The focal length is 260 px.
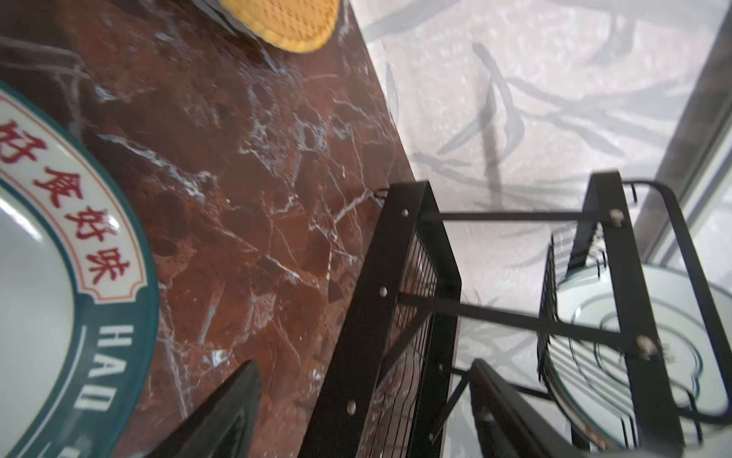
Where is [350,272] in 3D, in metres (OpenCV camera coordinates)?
(-0.016, 0.051, 0.310)

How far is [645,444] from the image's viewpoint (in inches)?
5.60

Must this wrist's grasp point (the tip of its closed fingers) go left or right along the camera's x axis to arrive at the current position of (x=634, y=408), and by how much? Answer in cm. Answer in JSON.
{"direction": "right", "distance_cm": 15.8}

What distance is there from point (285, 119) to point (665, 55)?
0.417m

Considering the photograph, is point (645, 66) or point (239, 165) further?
point (645, 66)

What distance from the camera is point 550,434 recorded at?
0.061 m

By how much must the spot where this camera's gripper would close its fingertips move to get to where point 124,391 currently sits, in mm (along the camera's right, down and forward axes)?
(-111, 21, 23)

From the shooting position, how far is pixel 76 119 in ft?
0.396

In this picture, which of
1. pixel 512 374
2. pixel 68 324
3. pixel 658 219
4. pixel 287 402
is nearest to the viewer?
pixel 68 324

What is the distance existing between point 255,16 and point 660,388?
336 millimetres

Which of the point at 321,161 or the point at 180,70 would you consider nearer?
the point at 180,70

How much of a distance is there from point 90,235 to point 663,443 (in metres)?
0.305

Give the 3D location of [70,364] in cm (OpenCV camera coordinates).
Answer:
(-12.8, 5.6, 11.1)

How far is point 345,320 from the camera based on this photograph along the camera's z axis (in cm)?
25.8

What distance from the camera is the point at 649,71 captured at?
0.298m

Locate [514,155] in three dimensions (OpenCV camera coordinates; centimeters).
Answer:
(25.3, -11.4, 43.3)

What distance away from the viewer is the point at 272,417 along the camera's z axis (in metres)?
0.214

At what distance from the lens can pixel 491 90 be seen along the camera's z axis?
0.369 meters

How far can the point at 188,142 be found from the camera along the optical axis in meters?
0.161

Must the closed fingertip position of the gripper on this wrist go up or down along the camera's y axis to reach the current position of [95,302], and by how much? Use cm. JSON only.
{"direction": "up", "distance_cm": 1.9}

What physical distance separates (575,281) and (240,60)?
426 mm

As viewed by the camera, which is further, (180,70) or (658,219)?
(658,219)

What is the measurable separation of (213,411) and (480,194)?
53.8 cm

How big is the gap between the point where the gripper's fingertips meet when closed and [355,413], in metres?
0.138

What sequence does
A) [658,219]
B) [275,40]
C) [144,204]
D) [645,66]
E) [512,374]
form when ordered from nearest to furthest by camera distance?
[144,204], [275,40], [645,66], [658,219], [512,374]

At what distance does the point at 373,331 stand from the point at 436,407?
0.919ft

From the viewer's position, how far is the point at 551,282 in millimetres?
239
